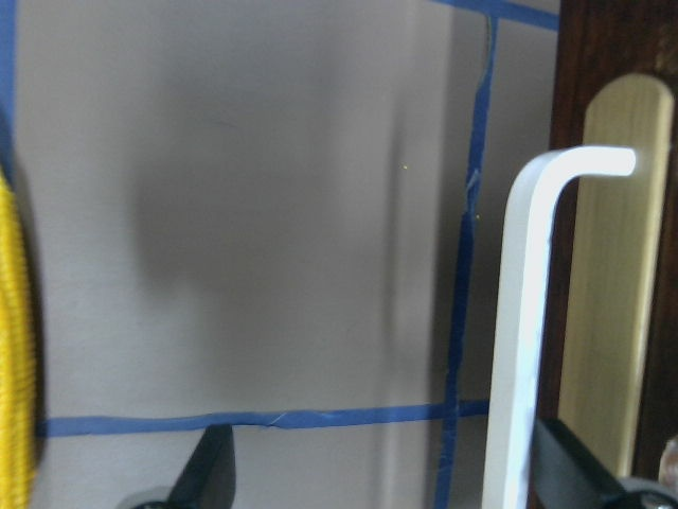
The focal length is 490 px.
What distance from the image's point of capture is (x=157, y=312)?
0.851 feet

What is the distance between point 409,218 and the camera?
0.293 m

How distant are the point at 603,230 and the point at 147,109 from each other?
21.2 cm

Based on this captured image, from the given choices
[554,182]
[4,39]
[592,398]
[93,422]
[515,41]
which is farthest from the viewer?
[515,41]

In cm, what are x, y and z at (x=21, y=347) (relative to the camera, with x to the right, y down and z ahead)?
(-15.0, 4.2, 22.9)

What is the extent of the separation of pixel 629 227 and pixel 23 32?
26.5 centimetres

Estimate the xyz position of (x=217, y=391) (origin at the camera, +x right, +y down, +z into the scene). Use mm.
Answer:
(-69, 75, 273)

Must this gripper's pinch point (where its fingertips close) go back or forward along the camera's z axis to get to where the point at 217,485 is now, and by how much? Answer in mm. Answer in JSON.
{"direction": "back", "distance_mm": 33}

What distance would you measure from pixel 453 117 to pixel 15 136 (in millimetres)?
231

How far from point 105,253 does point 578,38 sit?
0.228 m

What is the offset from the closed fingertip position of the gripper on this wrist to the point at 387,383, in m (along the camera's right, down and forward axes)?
(0.015, 0.020, 0.141)

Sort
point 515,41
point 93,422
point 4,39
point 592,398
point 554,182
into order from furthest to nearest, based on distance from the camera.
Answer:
point 515,41 → point 93,422 → point 4,39 → point 592,398 → point 554,182

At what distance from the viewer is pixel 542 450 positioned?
13.8cm

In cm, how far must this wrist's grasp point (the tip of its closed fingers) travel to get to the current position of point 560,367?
6.7

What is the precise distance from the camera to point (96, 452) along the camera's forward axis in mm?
259

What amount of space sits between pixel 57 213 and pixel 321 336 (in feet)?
0.496

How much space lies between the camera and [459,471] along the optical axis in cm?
32.3

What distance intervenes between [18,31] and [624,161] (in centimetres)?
25.8

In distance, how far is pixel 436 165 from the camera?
0.294m

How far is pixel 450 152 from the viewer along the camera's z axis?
0.296m

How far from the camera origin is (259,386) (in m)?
0.279

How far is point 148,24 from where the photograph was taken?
9.47 inches

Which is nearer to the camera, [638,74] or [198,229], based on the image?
[638,74]

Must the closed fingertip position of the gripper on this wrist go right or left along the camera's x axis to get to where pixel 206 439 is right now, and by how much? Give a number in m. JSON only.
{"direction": "left", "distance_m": 0.050}

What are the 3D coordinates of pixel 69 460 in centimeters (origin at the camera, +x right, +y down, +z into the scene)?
(-14.2, 10.7, 25.5)

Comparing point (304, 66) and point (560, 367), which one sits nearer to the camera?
point (560, 367)

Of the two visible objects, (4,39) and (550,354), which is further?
(4,39)
